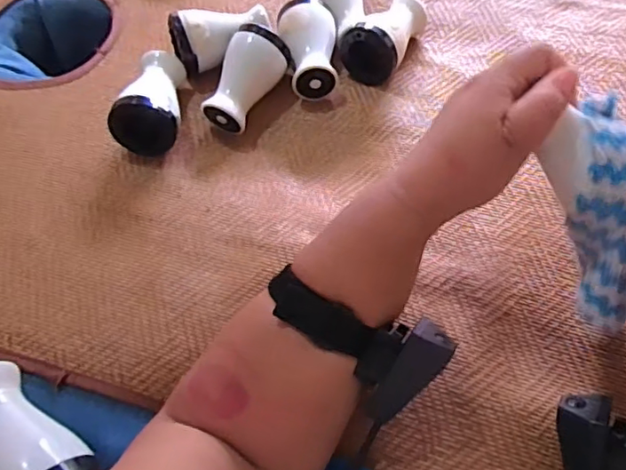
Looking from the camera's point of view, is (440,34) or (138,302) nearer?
(138,302)

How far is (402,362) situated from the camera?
0.347 meters

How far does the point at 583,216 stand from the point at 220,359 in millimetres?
238

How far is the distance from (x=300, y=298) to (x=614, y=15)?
0.490 metres

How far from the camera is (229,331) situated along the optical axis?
369mm

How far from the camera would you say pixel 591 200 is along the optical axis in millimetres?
318

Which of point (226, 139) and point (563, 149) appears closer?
point (563, 149)

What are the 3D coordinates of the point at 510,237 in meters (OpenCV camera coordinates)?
(0.162, 0.002, 0.459)

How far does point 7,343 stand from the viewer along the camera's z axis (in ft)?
1.455

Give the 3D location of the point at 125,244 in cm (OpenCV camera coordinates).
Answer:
(-15.4, 0.9, 47.9)

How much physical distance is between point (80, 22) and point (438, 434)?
0.587 m

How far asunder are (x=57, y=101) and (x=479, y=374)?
1.567 ft

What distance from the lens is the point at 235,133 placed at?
1.800 feet

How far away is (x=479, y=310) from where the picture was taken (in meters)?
0.420

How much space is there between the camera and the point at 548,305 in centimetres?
42.4

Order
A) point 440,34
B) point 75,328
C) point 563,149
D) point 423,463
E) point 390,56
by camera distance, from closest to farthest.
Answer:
1. point 563,149
2. point 423,463
3. point 75,328
4. point 390,56
5. point 440,34

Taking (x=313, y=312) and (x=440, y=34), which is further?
(x=440, y=34)

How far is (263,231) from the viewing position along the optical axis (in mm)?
476

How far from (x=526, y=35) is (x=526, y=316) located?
0.316 metres

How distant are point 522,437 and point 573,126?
0.682ft

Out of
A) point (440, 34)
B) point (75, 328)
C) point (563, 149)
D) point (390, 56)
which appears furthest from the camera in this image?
point (440, 34)

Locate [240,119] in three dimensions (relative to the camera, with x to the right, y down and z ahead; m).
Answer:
(-0.067, -0.107, 0.536)

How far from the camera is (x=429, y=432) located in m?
0.383
